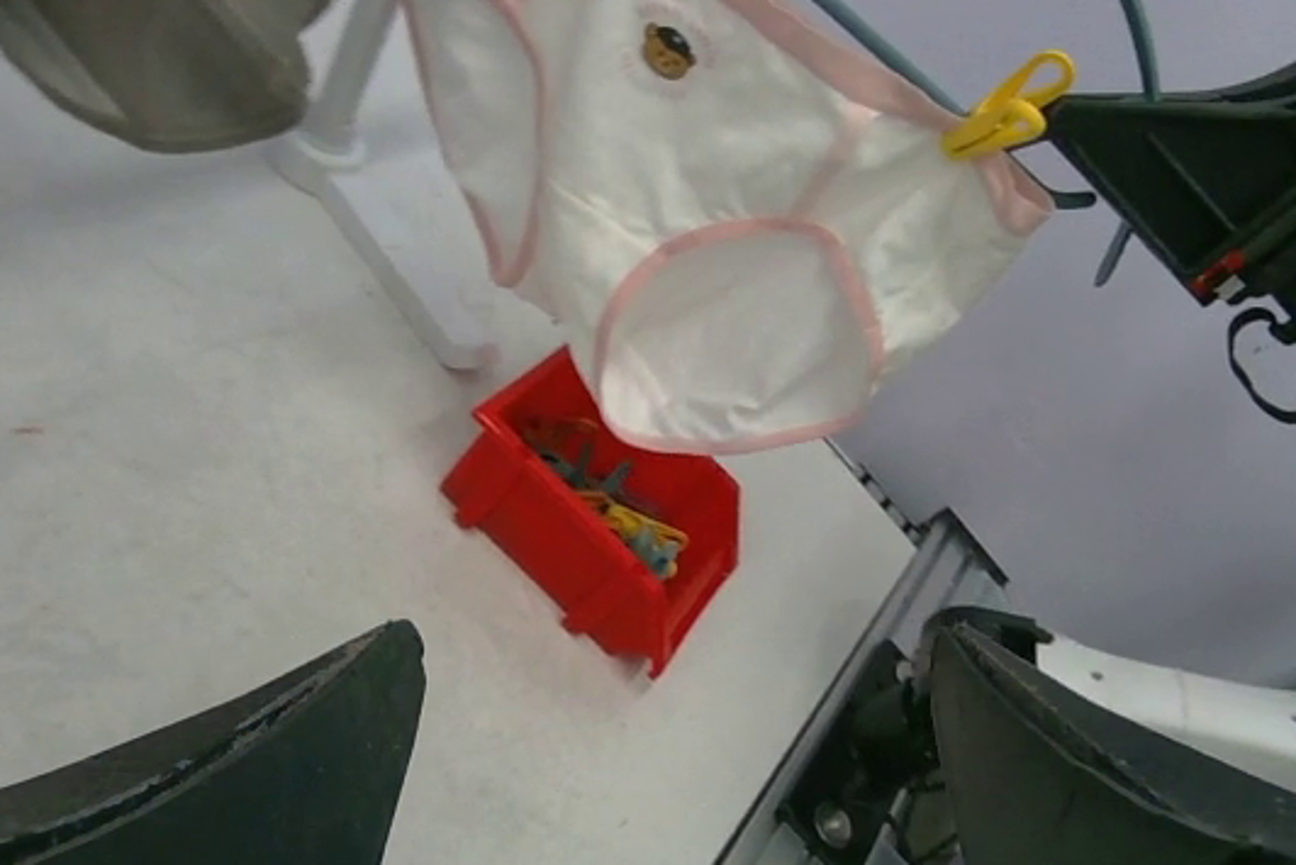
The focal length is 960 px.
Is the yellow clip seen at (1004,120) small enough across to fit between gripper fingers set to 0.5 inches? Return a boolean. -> false
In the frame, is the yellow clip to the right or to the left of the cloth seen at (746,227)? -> right
